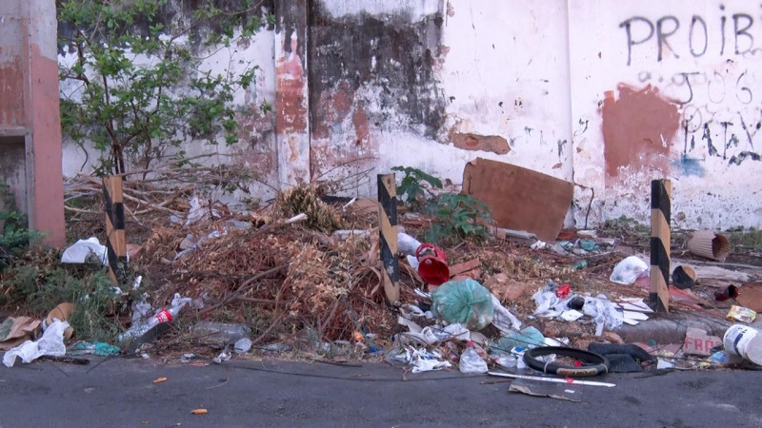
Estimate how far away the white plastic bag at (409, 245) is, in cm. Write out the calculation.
Edge pixels: (397, 243), (421, 243)
Actual span: about 23.4 cm
Span in the image = 421 - 397 = 24 px
Focal length: about 760 px
Depth = focal length * actual span / span in the image = 760 * 23.4 / 24 = 741.0 cm
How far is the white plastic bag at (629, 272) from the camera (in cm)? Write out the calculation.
Edge pixels: (611, 281), (644, 260)
Actual span: about 39.2 cm
Span in the image = sqrt((644 - 611)^2 + (281 - 260)^2) = 39 px
Depth = focal length * actual span / span in the image = 760 * 39.2 / 39 = 763.9 cm
